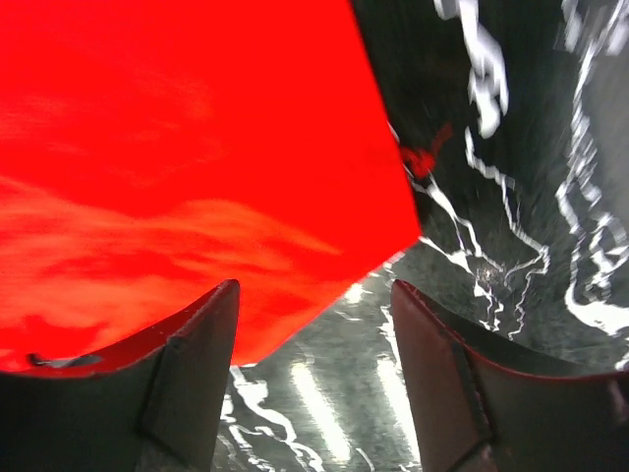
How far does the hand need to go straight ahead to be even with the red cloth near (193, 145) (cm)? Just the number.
8.0

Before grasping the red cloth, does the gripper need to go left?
Yes.

